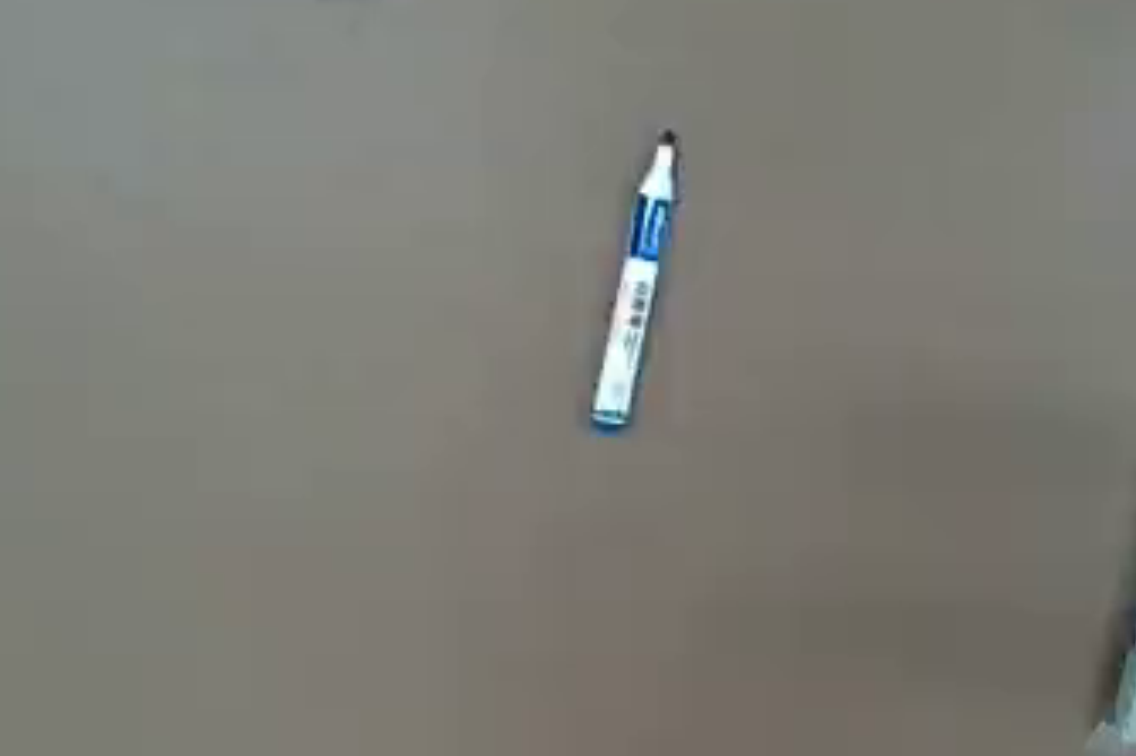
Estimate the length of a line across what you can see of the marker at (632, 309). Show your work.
Physical span ~ 13.5 cm
Endpoints: (607, 427), (671, 132)
Apparent span = sqrt((671 - 607)**2 + (427 - 132)**2) = 302 px
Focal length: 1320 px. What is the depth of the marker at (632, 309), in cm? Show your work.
Distance from the camera = focal length * physical span / apparent span = 1320 * 13.5 / 302 = 59.0 cm
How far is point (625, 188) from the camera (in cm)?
59.5
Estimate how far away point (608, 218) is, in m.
0.597
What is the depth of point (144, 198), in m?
0.587
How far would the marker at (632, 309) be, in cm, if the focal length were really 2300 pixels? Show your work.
Distance from the camera = focal length * physical span / apparent span = 2300 * 13.5 / 302 = 102.8 cm
